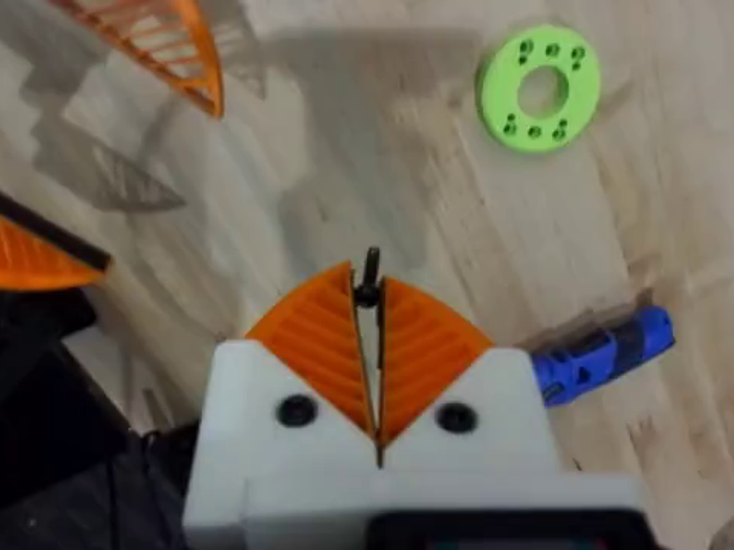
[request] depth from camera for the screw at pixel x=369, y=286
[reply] about 18.6 centimeters
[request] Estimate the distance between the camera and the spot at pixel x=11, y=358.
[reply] about 35.9 centimeters
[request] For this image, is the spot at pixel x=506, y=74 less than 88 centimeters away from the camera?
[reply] yep
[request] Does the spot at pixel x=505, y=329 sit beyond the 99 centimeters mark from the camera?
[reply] nope
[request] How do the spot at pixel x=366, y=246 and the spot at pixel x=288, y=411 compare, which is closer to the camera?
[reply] the spot at pixel x=288, y=411
